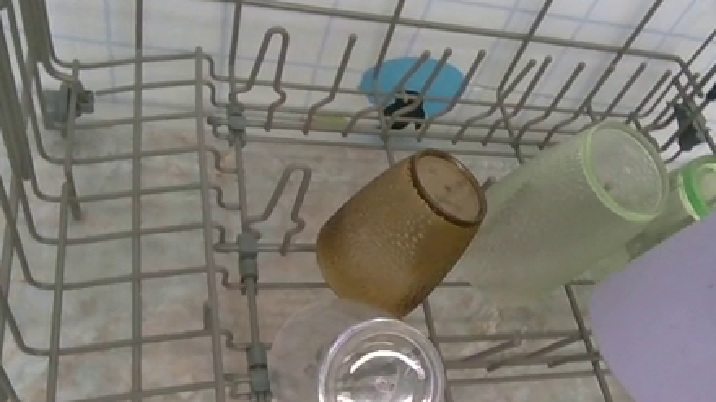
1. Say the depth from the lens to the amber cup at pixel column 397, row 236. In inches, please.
About 12.7 in.
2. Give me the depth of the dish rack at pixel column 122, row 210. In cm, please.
About 41.6 cm.
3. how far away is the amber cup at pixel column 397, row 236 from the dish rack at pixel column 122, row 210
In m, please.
About 0.200 m.
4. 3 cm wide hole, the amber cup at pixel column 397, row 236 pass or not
No.
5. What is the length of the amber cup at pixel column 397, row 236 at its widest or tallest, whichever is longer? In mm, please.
About 97 mm.
